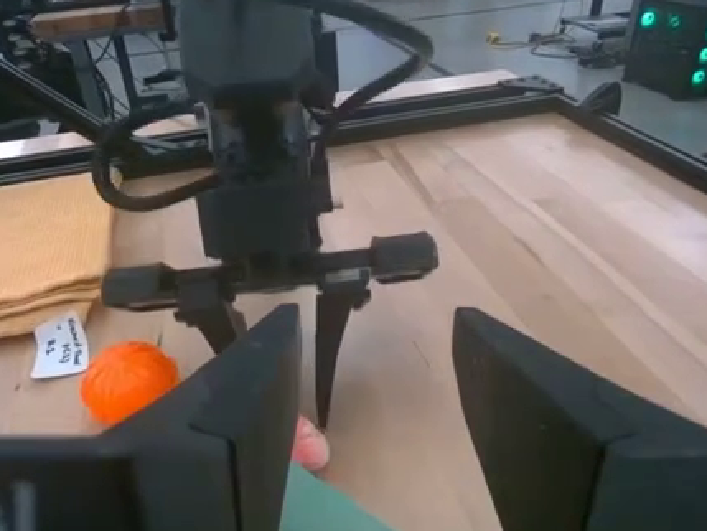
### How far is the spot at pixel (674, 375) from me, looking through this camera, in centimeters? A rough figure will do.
~32 centimeters.

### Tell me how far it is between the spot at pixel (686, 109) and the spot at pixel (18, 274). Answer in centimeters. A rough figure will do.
~340 centimeters.

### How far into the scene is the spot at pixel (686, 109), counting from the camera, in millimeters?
~2949 millimeters.

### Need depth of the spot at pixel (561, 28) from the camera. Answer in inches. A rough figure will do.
~160 inches.

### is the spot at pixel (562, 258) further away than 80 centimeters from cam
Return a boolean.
False

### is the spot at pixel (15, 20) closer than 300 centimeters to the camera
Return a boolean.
True

